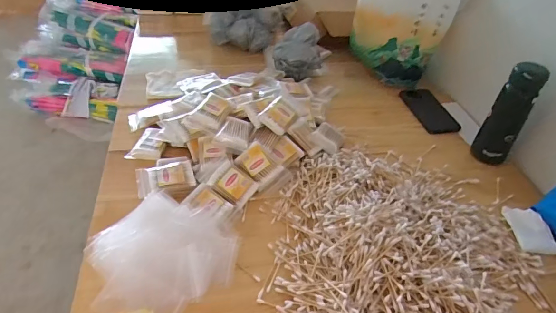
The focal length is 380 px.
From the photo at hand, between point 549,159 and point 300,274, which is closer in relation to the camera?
point 300,274

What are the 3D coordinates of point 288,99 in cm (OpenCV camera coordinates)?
(1.9, -10.8, 71.3)

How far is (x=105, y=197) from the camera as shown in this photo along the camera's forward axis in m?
0.610

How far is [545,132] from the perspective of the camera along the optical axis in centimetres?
68.3

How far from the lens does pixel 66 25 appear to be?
156.3cm

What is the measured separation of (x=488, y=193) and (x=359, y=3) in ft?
1.718

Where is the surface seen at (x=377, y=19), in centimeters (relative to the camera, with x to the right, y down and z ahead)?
(23.3, -32.3, 88.4)

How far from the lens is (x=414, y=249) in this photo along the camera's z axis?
50.2 centimetres

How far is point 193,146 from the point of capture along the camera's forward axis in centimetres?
67.3

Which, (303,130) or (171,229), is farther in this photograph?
(303,130)

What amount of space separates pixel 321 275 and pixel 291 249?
0.183 ft

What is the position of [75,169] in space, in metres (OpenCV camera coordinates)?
(-0.742, 0.046, 1.375)

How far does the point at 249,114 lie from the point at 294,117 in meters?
0.082

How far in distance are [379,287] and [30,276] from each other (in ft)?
3.253

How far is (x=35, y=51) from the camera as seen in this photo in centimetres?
165.4

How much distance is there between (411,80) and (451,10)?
0.166 m

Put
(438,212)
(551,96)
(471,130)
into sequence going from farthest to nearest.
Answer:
(471,130), (551,96), (438,212)

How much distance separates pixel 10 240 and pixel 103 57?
79.7cm

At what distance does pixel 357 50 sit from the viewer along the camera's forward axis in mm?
944

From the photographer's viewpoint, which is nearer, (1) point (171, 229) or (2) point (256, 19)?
(1) point (171, 229)

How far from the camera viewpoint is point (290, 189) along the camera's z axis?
626 mm

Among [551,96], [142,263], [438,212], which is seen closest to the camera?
[142,263]

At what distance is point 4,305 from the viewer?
3.177 feet
